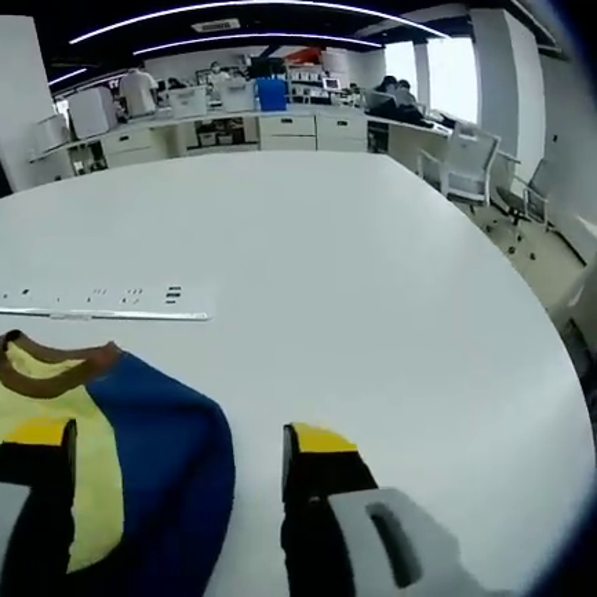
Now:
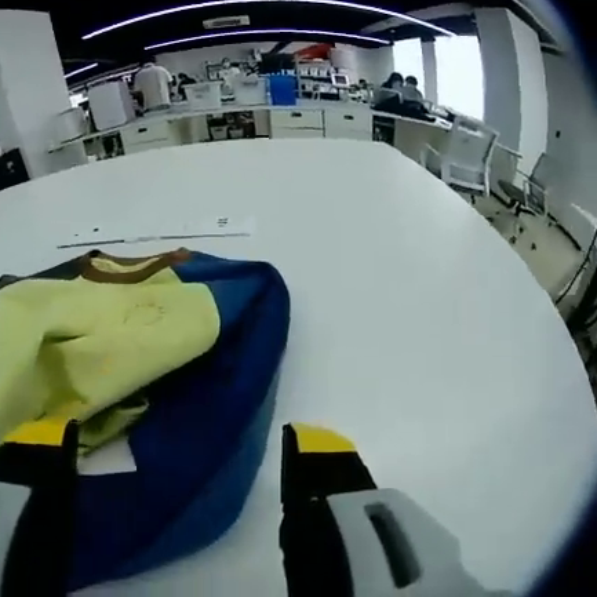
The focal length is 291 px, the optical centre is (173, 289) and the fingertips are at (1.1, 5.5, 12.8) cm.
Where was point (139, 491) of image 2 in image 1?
out of view
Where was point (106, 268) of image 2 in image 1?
[19, 365]
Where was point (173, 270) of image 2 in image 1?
[87, 392]
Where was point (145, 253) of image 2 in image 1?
[69, 342]
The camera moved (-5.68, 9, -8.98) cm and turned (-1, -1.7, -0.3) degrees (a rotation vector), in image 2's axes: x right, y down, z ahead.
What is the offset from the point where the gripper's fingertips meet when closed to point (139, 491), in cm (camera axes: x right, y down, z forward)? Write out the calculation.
Same point in image 1: out of view, so can't triangulate
Depth by eye ~ 13.6 cm
Right of the camera ~ -1.9 cm
Down from the camera ~ 11.5 cm
Offset = (right, down, depth) - fingertips = (-1.9, 11.5, 13.6) - (1.1, 5.5, 12.8) = (-3.0, 6.0, 0.8) cm
If I closed now, would that point be between the fingertips? no
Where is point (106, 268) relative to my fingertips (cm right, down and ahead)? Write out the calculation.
Same point in image 1: (19, 365)
Lens distortion: too large to triangulate
Depth by eye ~ 33.0 cm
Right of the camera ~ -7.7 cm
Down from the camera ~ -2.5 cm
Offset = (right, down, depth) - fingertips = (-7.7, -2.5, 33.0) - (1.1, 5.5, 12.8) = (-8.8, -8.0, 20.2) cm
If I closed now, would that point be between the fingertips? no
